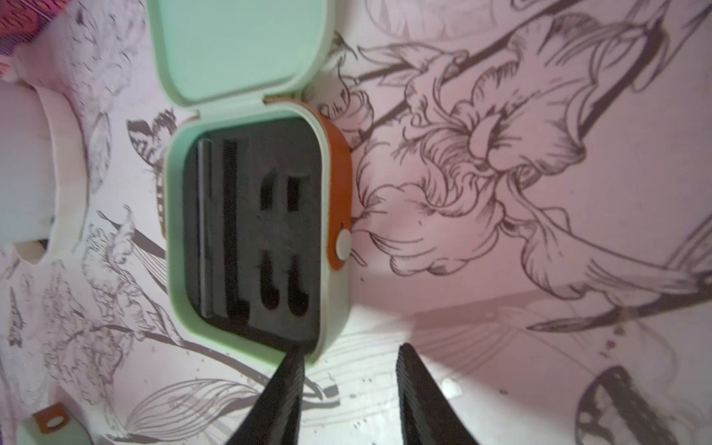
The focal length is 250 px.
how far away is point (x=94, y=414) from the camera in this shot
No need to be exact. around 24 cm
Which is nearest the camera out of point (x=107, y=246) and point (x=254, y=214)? point (x=254, y=214)
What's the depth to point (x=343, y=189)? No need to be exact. around 10 cm
